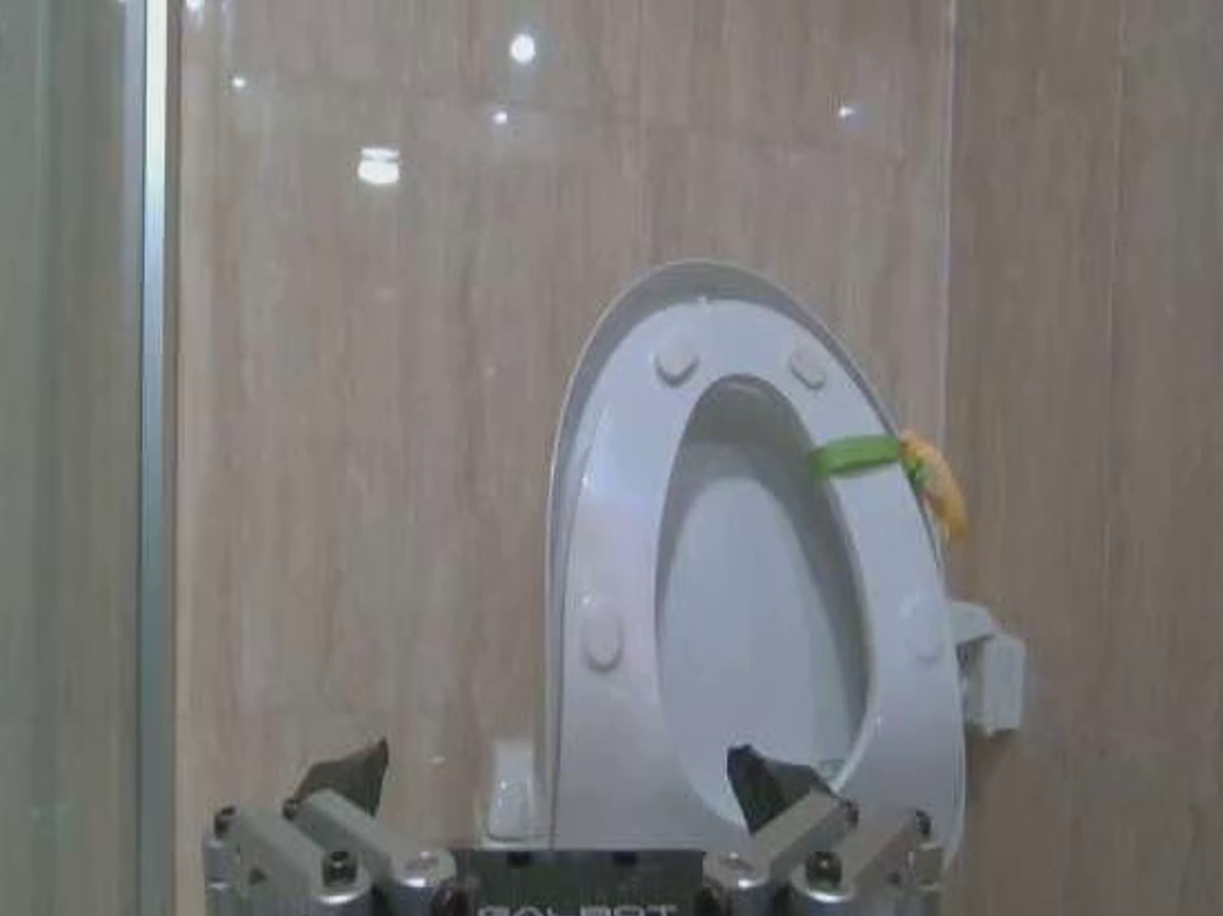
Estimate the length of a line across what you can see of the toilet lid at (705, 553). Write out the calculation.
Physical size ≈ 35.7 cm
Opposite edges: (550, 550), (934, 559)
Size in the image = √((934 - 550)² + (559 - 550)²) = 384 px
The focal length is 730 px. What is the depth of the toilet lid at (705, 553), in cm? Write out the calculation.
Distance = focal length × physical size / size in the image = 730 × 35.7 / 384 = 67.9 cm
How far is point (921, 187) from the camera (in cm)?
107.9
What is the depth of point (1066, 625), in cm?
88.8
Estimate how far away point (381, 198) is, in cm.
93.9
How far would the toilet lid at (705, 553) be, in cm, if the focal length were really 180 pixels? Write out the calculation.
Distance = focal length × physical size / size in the image = 180 × 35.7 / 384 = 16.7 cm
